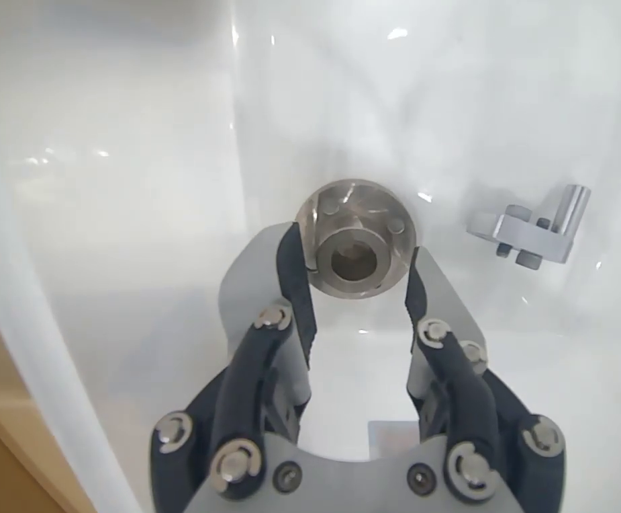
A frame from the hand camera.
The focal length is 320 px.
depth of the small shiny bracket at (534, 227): 11.8 centimeters.
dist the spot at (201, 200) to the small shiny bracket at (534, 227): 13.9 centimeters.
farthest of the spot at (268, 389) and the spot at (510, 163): The spot at (510, 163).
